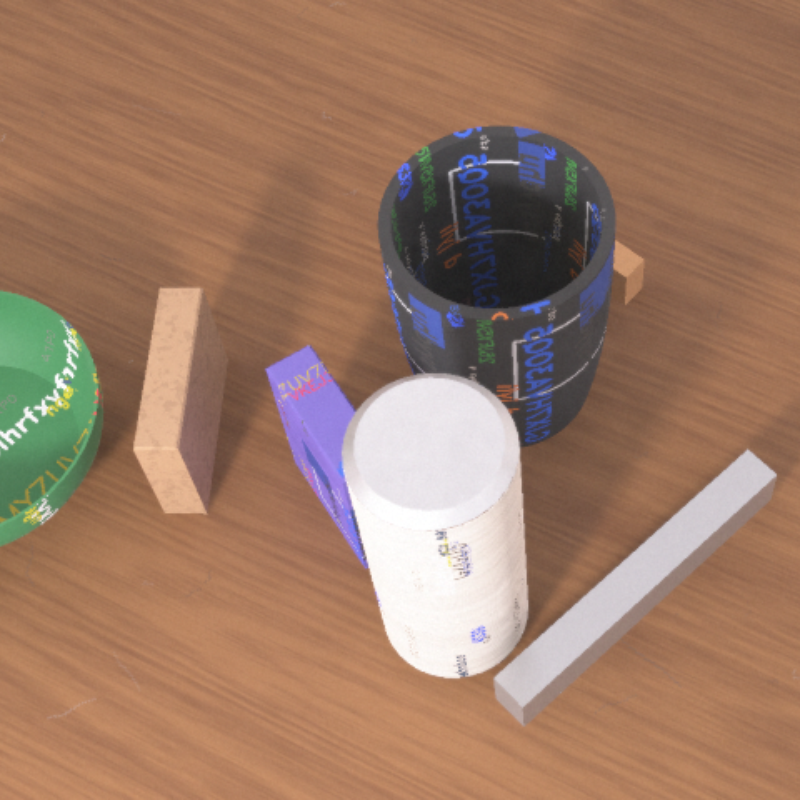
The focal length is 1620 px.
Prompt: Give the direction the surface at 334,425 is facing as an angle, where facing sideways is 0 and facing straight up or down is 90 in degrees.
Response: 90

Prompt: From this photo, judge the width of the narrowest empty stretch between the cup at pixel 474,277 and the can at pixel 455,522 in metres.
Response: 0.036

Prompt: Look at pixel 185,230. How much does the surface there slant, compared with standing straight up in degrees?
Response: 90

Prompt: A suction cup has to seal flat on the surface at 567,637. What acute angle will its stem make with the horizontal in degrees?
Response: 90

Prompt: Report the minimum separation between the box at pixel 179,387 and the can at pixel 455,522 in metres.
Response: 0.078

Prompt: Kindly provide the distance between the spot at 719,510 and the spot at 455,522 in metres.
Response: 0.151

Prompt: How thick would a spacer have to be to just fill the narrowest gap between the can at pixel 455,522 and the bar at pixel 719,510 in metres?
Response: 0.007

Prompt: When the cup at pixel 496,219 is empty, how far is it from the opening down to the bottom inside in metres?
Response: 0.101

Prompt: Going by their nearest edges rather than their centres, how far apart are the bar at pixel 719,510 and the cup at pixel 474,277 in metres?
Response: 0.059

